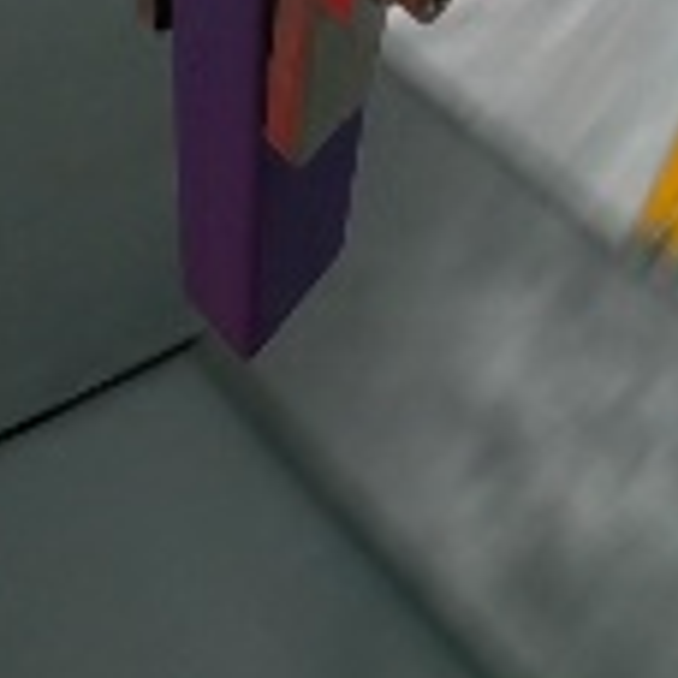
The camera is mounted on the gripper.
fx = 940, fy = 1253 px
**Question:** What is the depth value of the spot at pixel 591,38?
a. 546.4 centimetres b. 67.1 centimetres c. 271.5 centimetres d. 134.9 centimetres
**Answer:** b

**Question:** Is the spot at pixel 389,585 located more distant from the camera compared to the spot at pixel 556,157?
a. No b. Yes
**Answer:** a

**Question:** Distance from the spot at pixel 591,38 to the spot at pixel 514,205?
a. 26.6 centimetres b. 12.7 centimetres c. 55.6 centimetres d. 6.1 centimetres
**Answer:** b

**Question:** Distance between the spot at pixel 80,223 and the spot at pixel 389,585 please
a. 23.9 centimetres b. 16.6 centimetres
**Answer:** a

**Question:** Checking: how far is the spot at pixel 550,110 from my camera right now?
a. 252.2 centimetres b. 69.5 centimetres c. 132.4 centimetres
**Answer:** b

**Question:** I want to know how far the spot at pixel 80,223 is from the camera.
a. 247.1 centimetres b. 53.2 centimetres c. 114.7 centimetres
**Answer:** b

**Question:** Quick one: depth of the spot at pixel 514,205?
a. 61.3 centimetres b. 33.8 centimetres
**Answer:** a

